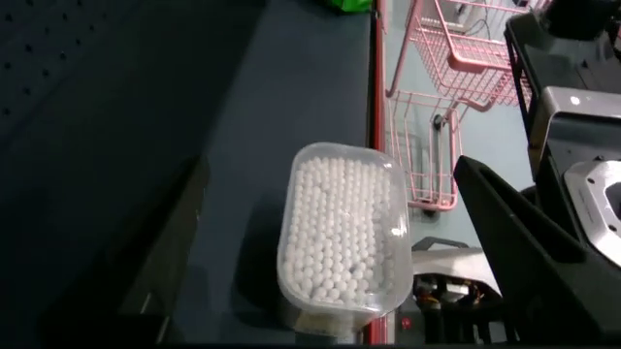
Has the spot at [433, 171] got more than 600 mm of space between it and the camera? Yes
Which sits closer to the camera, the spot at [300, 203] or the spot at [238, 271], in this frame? The spot at [300, 203]
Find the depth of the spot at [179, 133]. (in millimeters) 269 mm
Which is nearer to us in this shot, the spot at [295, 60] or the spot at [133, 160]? The spot at [133, 160]
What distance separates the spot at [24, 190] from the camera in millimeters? 229 mm
